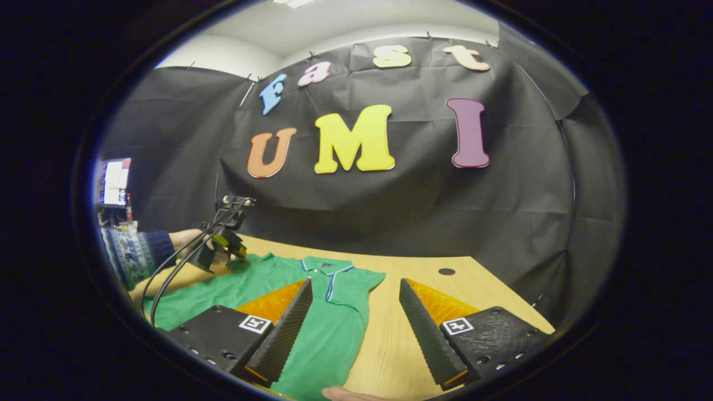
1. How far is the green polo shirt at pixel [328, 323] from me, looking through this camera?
25.3 centimeters
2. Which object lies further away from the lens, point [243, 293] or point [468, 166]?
point [468, 166]
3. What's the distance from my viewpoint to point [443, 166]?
56.3 centimeters
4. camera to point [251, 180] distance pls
83.5 centimeters
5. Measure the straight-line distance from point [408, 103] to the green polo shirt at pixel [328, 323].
82.7 centimeters
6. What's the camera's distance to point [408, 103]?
58.6 centimeters
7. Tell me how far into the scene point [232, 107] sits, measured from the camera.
88.1 centimeters
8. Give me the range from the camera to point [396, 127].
61.0 centimeters
